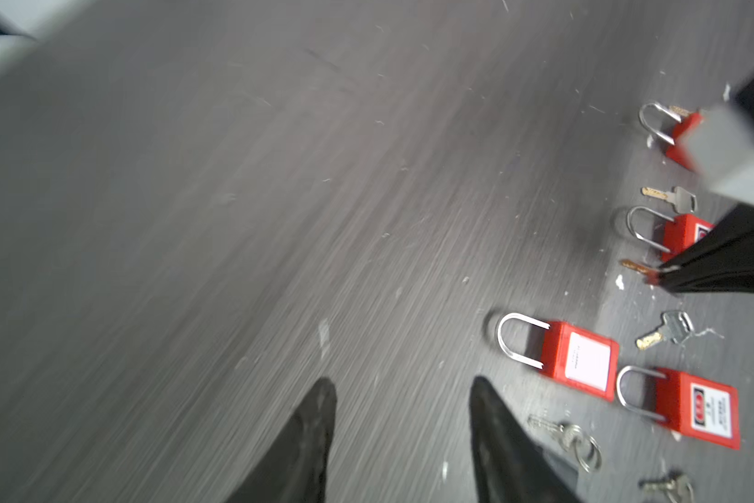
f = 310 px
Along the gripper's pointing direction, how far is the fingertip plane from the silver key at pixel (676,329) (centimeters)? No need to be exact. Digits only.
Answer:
12
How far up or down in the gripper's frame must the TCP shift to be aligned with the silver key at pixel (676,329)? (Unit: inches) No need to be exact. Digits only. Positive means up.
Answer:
-4
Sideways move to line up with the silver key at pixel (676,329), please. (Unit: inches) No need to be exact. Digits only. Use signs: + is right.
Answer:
9
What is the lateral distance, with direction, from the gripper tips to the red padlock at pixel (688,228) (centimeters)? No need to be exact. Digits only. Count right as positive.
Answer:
24
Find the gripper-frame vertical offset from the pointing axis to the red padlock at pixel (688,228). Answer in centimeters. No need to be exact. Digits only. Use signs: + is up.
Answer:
-3
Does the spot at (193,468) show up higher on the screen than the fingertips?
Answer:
no
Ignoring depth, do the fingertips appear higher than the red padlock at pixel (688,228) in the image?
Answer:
no
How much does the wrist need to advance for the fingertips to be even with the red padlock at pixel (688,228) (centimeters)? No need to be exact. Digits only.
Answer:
16
